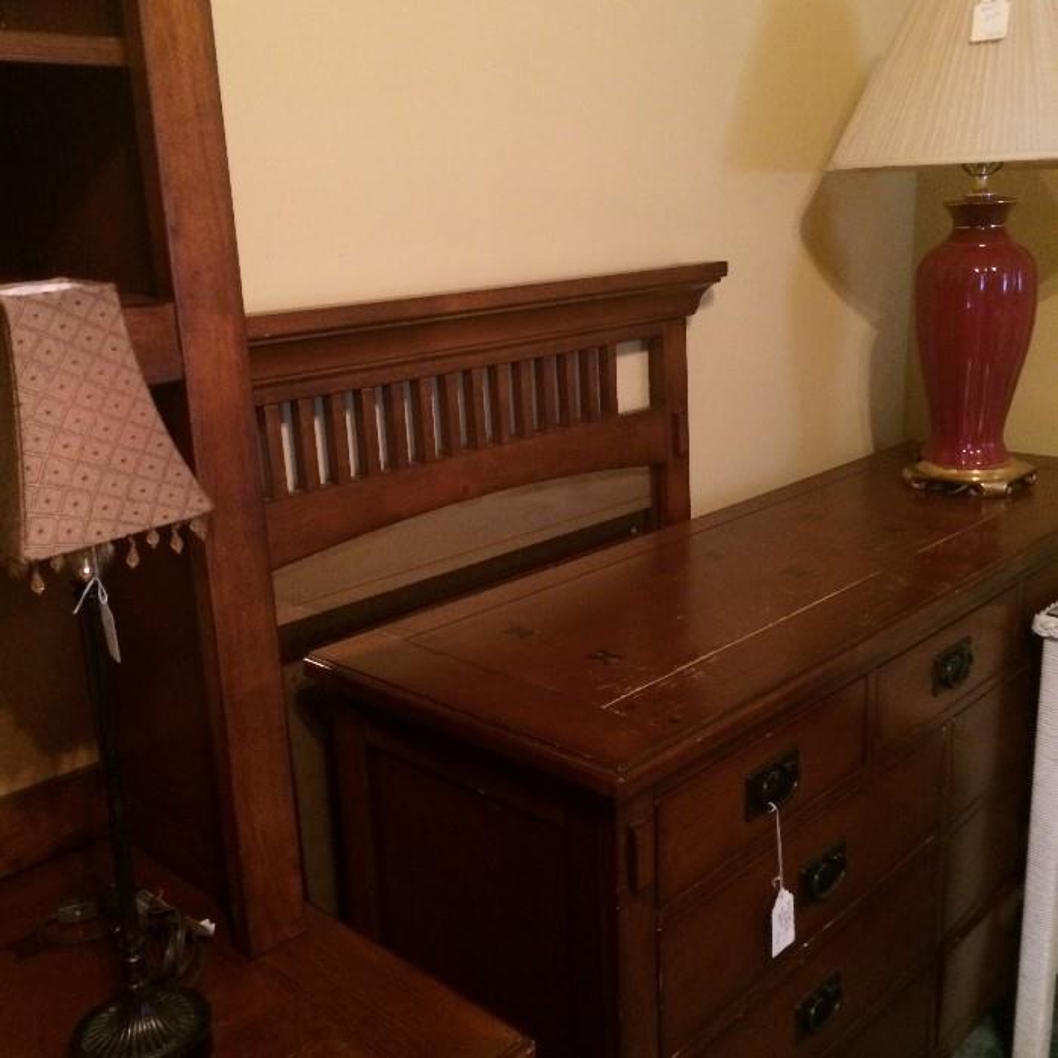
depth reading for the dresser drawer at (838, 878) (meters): 1.97
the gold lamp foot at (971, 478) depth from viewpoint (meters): 2.41
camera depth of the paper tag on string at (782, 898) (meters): 1.87
